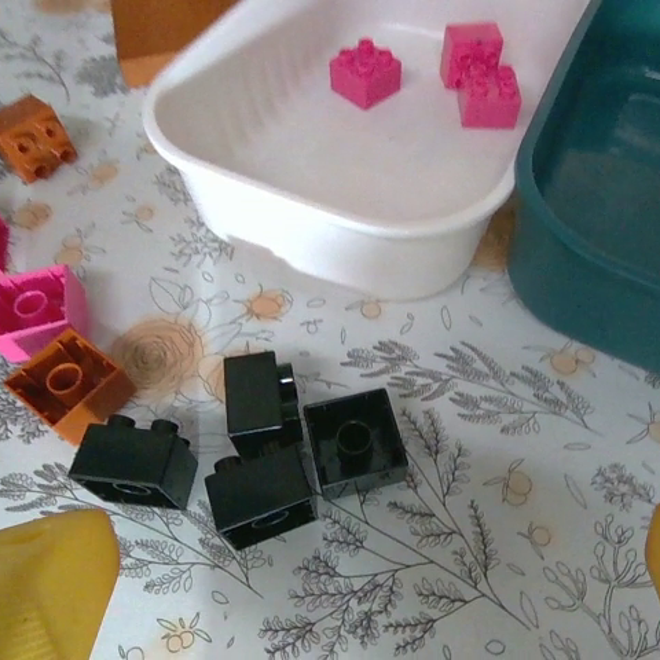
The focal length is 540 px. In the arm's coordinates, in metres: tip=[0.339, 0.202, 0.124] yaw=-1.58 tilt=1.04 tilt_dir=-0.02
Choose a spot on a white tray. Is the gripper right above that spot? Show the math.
White tray: at (345, 234)
Going straight down, the gripper lands at: (377, 615)
Offset right in the image ≈ -0.010 m
Offset up in the image ≈ 0.120 m
Image right, in the arm's axes = (cos(yaw), sin(yaw)) = (cos(-1.58), sin(-1.58)) = (-0.009, -1.000)
Image up, in the arm's axes = (-sin(yaw), cos(yaw)) = (1.000, -0.009)
Move = offset right · image right + offset up · image up = -0.010 · (-0.009, -1.000) + 0.120 · (1.000, -0.009) = (0.120, 0.009) m
New position = tip + move = (0.339, 0.202) + (0.120, 0.009) = (0.459, 0.211) m
Distance to move = √(0.120² + 0.009²) = 0.120 m
Lined up (within 0.02 m)? 0.120 ≥ 0.02, so no
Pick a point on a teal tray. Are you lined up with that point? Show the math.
Teal tray: at (648, 303)
Going straight down, the gripper lands at: (377, 615)
Offset right in the image ≈ 0.095 m
Offset up in the image ≈ 0.088 m
Image right, in the arm's axes = (cos(yaw), sin(yaw)) = (cos(-1.58), sin(-1.58)) = (-0.009, -1.000)
Image up, in the arm's axes = (-sin(yaw), cos(yaw)) = (1.000, -0.009)
Move = offset right · image right + offset up · image up = 0.095 · (-0.009, -1.000) + 0.088 · (1.000, -0.009) = (0.087, -0.096) m
New position = tip + move = (0.339, 0.202) + (0.087, -0.096) = (0.426, 0.106) m
Distance to move = √(0.087² + (-0.096)²) = 0.130 m
Lined up (within 0.02 m)? 0.130 ≥ 0.02, so no
